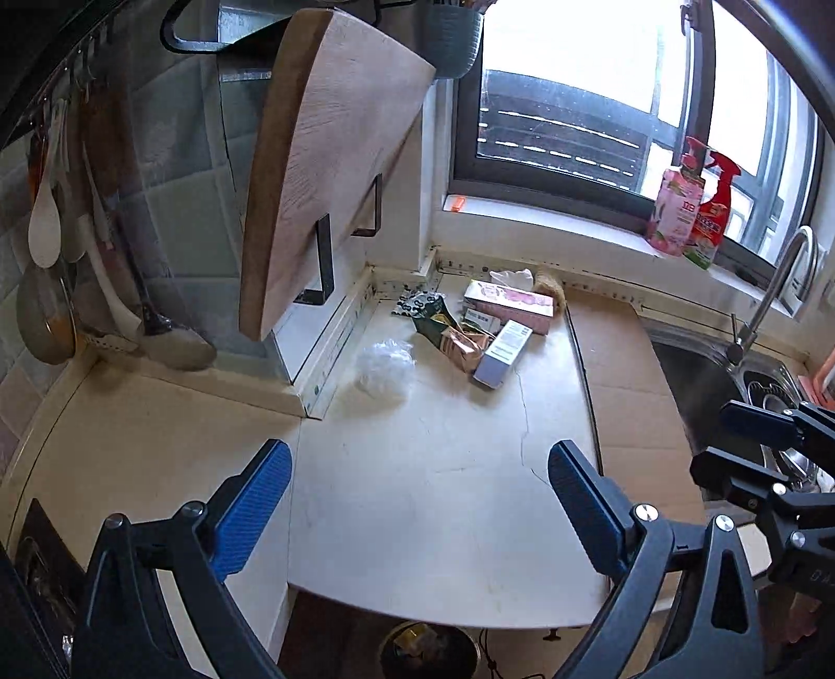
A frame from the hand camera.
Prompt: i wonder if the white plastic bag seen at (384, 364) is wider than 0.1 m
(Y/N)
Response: N.

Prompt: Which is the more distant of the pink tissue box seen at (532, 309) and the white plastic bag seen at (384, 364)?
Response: The pink tissue box is further away.

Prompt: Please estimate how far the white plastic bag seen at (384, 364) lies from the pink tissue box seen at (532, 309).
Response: Close to 21.8 cm.

